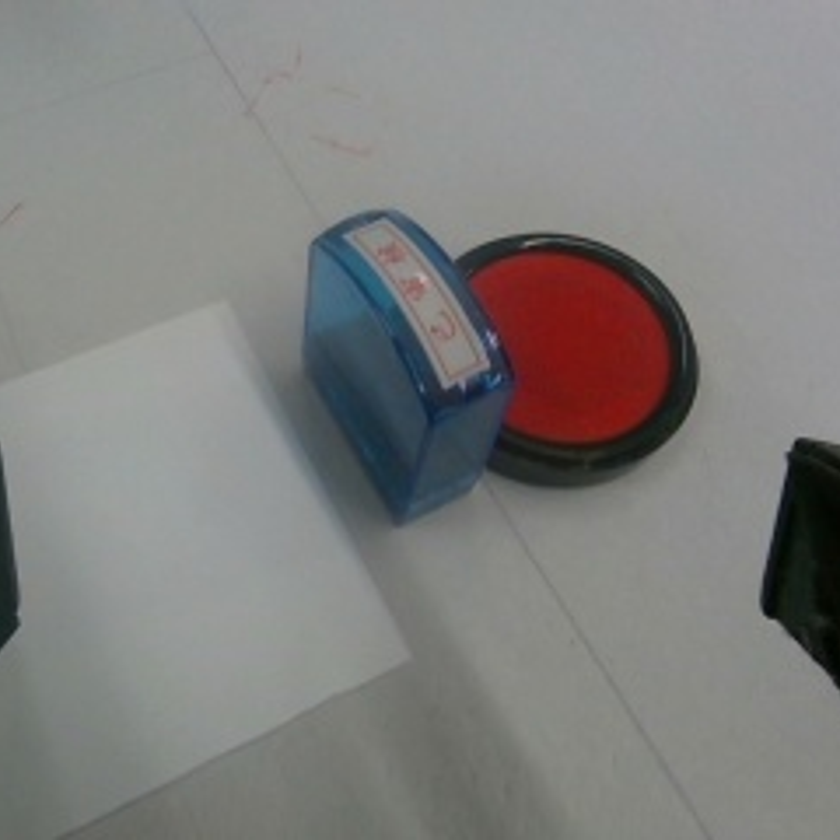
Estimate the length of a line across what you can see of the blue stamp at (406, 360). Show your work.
Physical size ≈ 6.2 cm
Opposite edges: (329, 229), (477, 479)
Size in the image = √((477 − 329)² + (479 − 229)²) = 291 px
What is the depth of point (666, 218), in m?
0.22
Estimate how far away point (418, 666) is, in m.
0.17
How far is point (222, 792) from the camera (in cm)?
15.4
